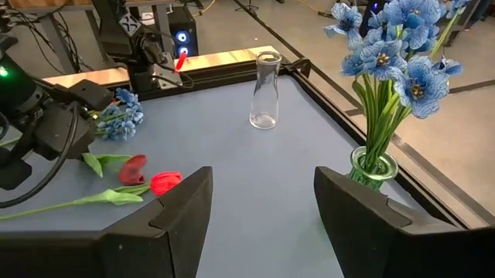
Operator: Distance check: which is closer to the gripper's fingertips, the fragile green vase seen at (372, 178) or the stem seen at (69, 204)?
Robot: the fragile green vase
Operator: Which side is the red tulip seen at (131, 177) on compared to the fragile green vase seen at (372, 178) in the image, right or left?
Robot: left
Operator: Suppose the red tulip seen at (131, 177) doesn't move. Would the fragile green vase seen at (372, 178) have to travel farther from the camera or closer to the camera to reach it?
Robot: farther
